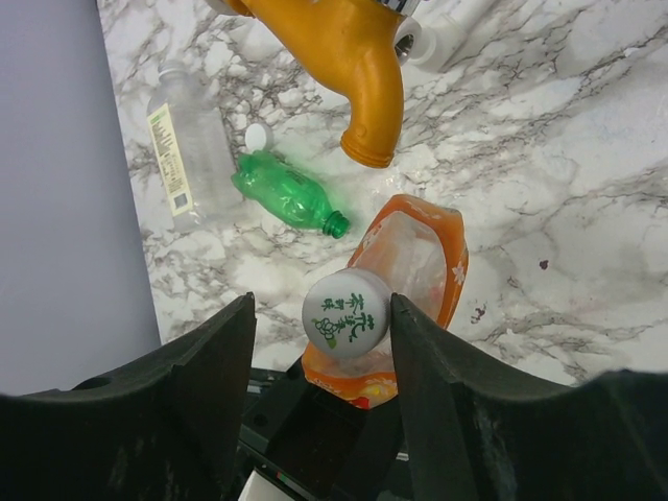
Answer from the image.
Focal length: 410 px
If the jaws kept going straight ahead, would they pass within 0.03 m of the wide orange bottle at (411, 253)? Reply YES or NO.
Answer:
NO
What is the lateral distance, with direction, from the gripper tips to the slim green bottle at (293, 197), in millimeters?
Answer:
42 mm left
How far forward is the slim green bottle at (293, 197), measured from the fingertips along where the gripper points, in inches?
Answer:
around 11 in
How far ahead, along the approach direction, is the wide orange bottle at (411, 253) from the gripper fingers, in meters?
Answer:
around 0.04 m
